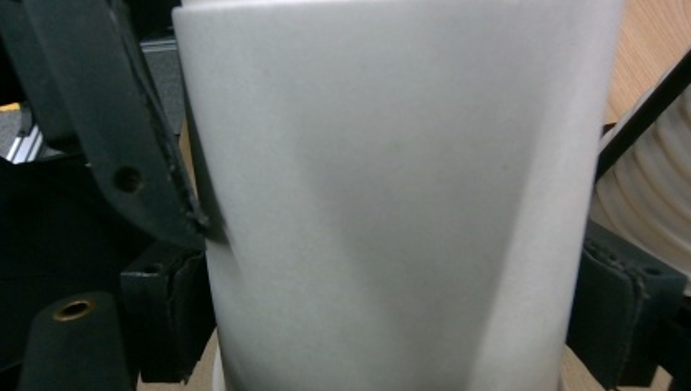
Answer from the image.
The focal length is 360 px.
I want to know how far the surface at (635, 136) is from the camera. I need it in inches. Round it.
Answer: approximately 5 inches
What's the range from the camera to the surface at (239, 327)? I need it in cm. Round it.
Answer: approximately 6 centimetres
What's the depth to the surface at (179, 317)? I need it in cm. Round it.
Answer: approximately 7 centimetres
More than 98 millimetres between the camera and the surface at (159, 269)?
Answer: no
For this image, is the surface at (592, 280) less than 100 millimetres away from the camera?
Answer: yes
